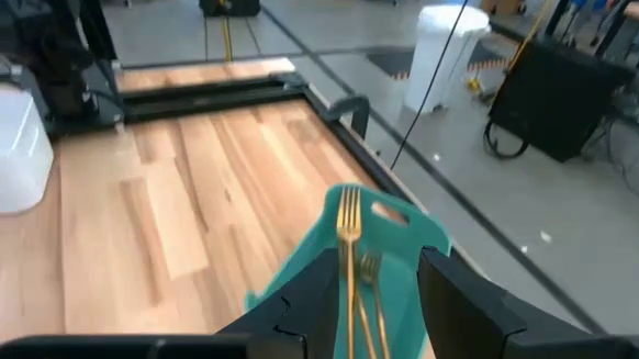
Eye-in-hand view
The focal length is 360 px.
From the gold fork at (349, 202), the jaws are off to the right as seen in the photo.
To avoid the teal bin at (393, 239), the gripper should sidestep left.
